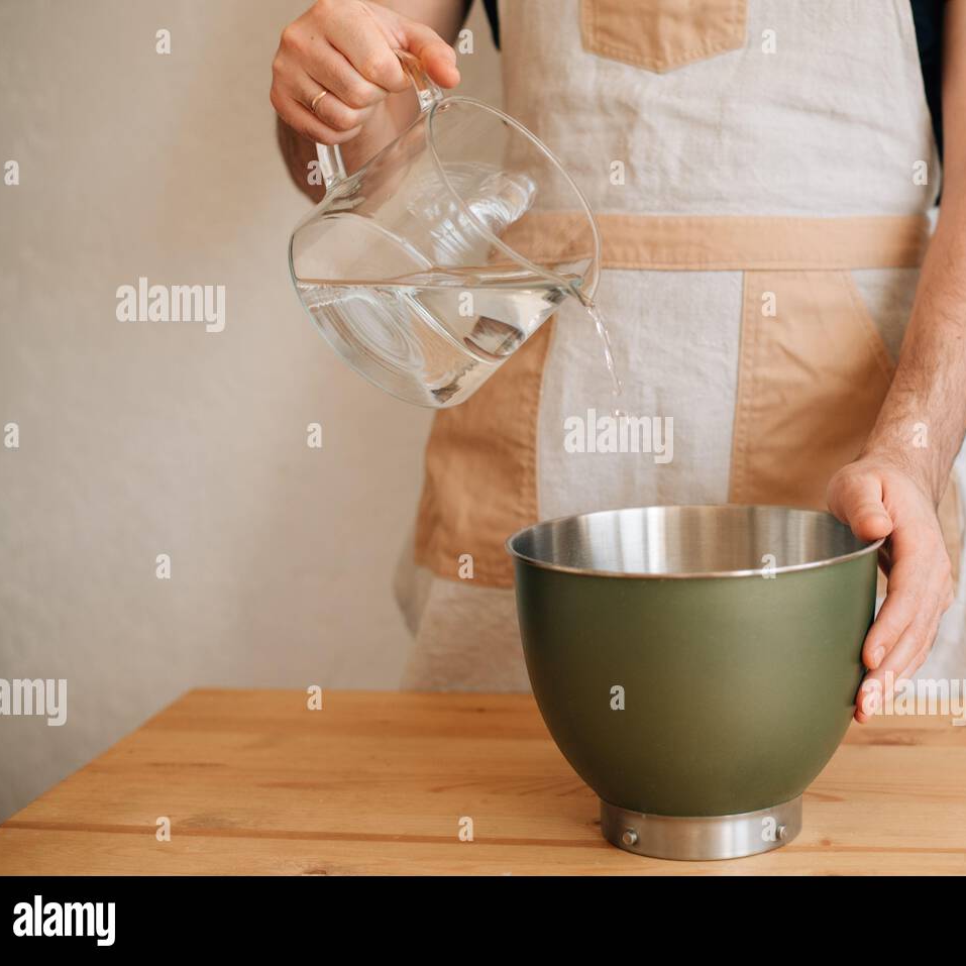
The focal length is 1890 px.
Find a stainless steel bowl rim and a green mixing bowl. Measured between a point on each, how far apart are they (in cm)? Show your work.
Stainless steel bowl rim: at (680, 576), depth ~ 106.9 cm
Green mixing bowl: at (696, 663), depth ~ 108.5 cm
Gap in the image plane ~ 5.1 cm
Depth gap = 108.5 - 106.9 = 1.6 cm
Total distance = sqrt(gap in the image plane**2 + depth gap**2) = sqrt(5.1**2 + 1.6**2) = 5.3 cm
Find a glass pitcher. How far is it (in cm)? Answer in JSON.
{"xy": [442, 248], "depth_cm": 116.0}
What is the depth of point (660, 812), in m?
1.133
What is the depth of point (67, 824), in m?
1.217
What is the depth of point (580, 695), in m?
1.114
